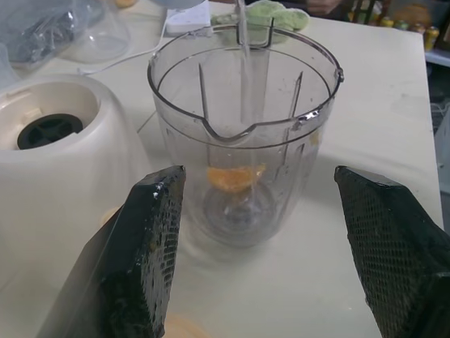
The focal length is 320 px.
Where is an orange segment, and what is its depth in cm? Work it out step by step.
Position in the image: (235, 180)
Edges: (209, 180), (259, 178)
Span in pixels = sqrt((259 - 209)^2 + (180 - 178)^2) = 50 px
Real span ≈ 3.4 cm
Depth = focal length * real span / span in pixels = 320 * 3.4 / 50 = 21.8 cm
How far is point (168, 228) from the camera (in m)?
0.077
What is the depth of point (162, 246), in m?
0.070
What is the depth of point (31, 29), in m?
0.540
